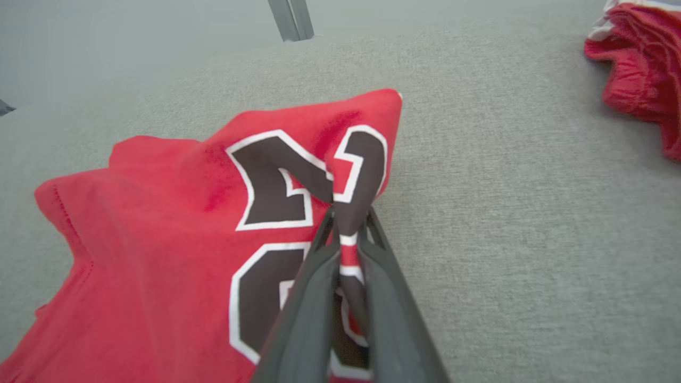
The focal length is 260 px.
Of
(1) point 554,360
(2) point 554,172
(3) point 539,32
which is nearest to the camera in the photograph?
(1) point 554,360

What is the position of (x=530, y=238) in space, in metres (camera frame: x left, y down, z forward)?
(-0.098, 0.025, 0.133)

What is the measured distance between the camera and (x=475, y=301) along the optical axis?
12.3cm

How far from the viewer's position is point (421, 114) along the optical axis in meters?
0.192

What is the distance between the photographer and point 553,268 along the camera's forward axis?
0.125m

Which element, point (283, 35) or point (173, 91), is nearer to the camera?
point (173, 91)

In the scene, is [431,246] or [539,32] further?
[539,32]

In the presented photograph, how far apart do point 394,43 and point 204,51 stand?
21.92 inches

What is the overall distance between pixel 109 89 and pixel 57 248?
247 millimetres

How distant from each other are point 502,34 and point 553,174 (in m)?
0.166

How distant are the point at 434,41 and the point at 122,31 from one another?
2.401 feet

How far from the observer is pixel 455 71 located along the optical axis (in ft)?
0.706

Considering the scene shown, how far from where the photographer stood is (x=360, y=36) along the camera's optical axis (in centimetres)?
28.3

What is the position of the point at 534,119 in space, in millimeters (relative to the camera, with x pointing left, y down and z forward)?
(-131, -47, 173)

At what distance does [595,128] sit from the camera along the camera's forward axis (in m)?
0.162

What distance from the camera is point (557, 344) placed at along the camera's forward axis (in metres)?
0.109

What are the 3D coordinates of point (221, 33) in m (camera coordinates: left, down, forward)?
(0.270, -0.356, 0.587)

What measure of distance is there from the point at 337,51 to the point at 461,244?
0.747 ft

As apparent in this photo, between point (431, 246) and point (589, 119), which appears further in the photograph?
point (589, 119)

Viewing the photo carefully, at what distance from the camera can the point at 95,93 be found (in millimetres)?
336

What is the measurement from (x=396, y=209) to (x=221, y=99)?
0.663ft

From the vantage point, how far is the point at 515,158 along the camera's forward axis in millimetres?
160

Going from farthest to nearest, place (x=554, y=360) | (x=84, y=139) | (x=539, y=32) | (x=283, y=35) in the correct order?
(x=283, y=35) → (x=84, y=139) → (x=539, y=32) → (x=554, y=360)
